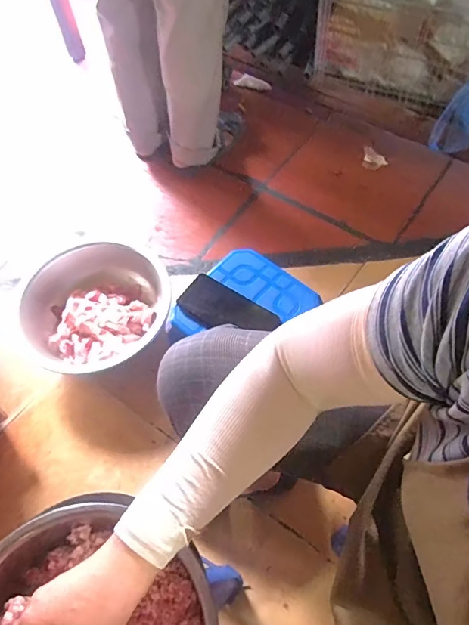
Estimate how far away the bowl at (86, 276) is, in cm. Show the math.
Endpoints: (18, 306), (171, 306)
Physical size ≈ 35.1 cm
Size in pixels = 171 - 18 = 153 px
Focal length ≈ 430 px
Depth = focal length × physical size / size in pixels = 430 × 35.1 / 153 = 98.6 cm
